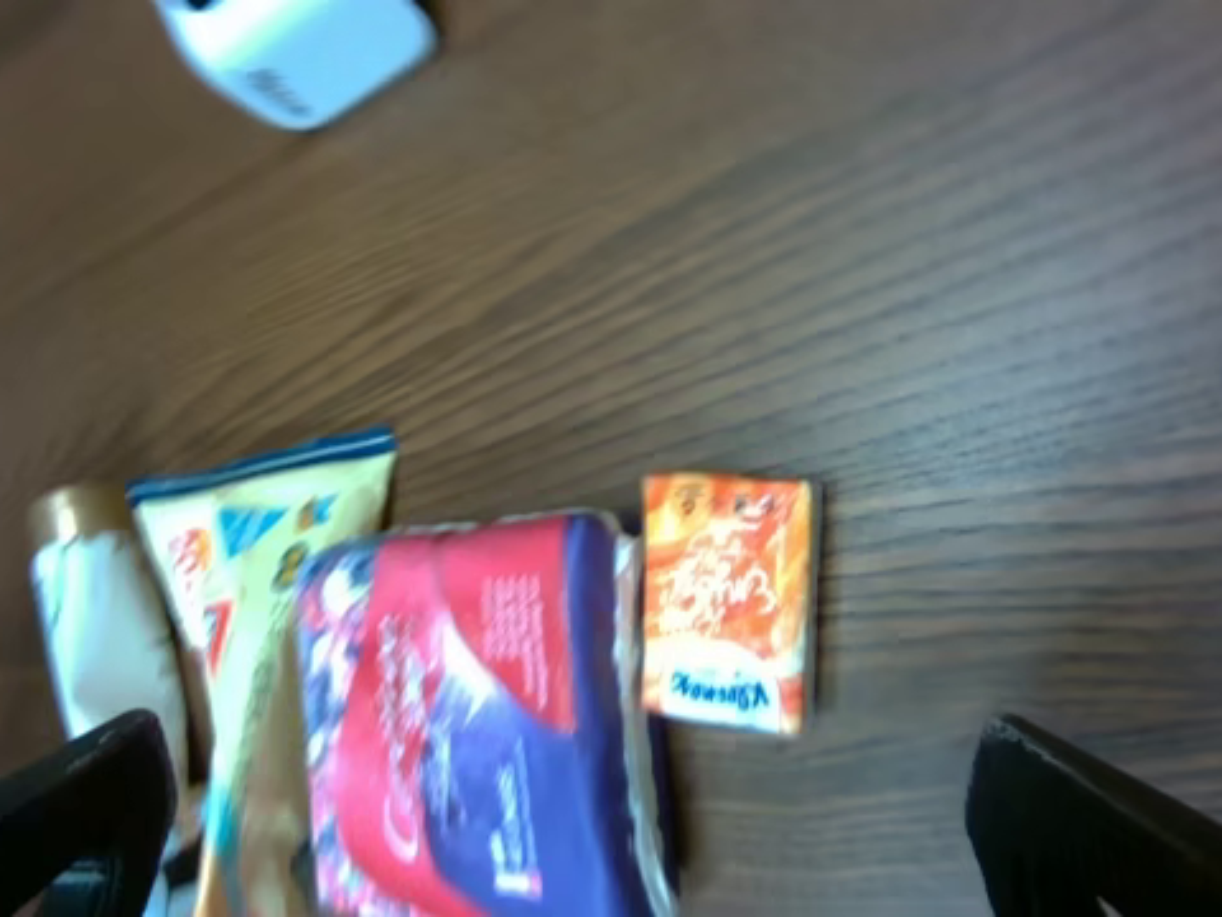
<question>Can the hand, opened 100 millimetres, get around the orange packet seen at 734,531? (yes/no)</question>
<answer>Yes.</answer>
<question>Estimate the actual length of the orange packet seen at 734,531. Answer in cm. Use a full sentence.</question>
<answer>The estimate for the length of the orange packet seen at 734,531 is 7.3 centimetres.</answer>
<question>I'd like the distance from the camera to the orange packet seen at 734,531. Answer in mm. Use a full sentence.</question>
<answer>The camera is separated from the orange packet seen at 734,531 by 244 millimetres.</answer>
